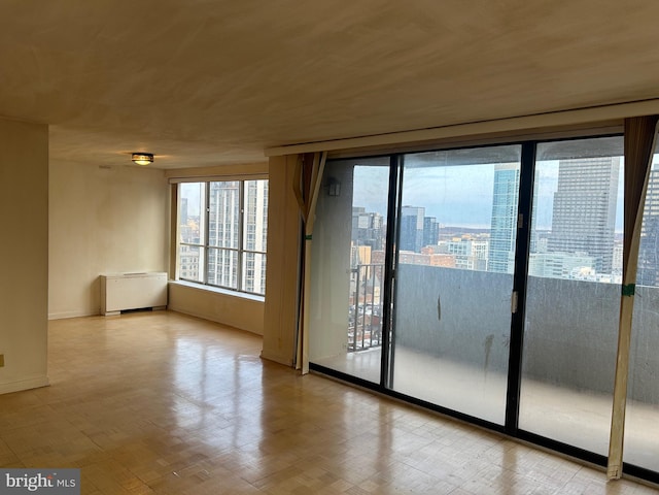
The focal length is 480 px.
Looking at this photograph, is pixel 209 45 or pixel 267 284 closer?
pixel 209 45

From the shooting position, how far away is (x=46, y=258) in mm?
4262

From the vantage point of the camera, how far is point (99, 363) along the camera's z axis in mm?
5055

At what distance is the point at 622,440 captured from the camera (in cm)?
303

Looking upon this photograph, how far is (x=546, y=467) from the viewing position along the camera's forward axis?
318 centimetres

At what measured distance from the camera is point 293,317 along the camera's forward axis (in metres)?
5.21

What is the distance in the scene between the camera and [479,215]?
3779 mm

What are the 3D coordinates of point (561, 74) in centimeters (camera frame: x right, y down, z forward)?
(114, -84, 234)

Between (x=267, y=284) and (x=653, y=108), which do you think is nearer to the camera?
(x=653, y=108)

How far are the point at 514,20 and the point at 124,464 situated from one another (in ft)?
10.5

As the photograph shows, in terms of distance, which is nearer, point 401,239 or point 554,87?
point 554,87

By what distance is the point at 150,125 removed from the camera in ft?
13.1

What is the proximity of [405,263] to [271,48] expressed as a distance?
2.56 metres

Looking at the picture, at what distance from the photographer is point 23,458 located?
119 inches

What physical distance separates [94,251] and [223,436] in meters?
5.03

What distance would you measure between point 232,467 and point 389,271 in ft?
6.97

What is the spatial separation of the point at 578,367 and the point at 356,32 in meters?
2.73

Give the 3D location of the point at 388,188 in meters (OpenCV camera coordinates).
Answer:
(0.54, -0.54, 4.38)

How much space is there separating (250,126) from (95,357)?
3.22m

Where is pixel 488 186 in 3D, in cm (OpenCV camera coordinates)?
(124, -48, 373)

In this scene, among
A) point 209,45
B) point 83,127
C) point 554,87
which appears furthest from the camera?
point 83,127

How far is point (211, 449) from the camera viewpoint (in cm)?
326

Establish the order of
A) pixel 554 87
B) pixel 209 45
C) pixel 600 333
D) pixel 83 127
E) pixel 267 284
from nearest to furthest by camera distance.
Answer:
pixel 209 45 → pixel 554 87 → pixel 600 333 → pixel 83 127 → pixel 267 284
